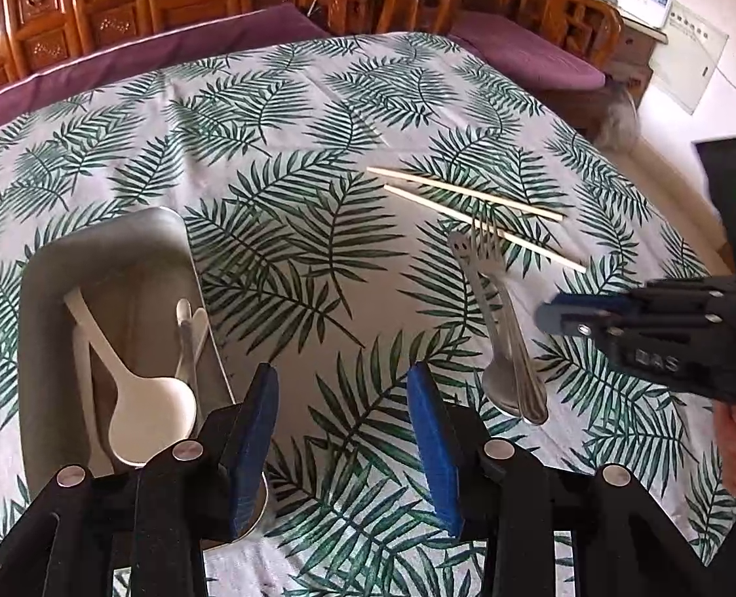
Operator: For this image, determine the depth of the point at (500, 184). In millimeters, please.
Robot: about 373 millimeters
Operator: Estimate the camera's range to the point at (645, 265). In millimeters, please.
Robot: about 339 millimeters
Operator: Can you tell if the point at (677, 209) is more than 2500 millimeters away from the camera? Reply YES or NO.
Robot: NO
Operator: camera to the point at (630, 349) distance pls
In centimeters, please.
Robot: about 14.4 centimeters
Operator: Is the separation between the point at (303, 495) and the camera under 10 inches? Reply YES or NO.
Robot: YES
